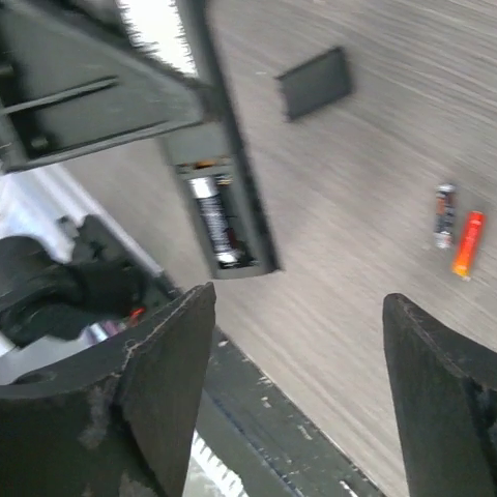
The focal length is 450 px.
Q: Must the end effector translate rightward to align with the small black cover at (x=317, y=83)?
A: yes
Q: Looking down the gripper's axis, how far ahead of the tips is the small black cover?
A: Roughly 0.24 metres.
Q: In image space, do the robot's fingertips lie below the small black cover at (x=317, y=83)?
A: Yes.
